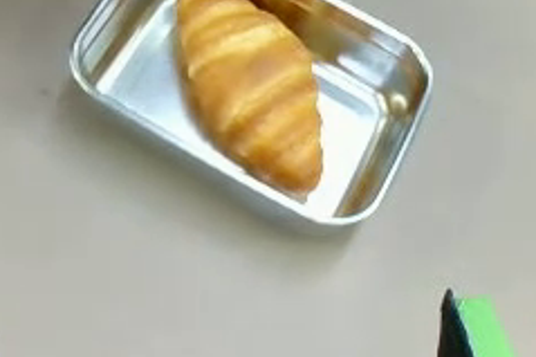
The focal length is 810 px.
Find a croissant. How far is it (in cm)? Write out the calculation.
Position in the image: (247, 68)
Edges: (186, 92), (316, 83)
Apparent size = sqrt((316 - 186)**2 + (92 - 83)**2) = 130 px
Physical size ~ 7.4 cm
Distance from the camera = focal length * physical size / apparent size = 810 * 7.4 / 130 = 46.1 cm
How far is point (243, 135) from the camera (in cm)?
44.7
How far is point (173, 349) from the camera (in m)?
0.421
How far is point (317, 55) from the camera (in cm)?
50.4
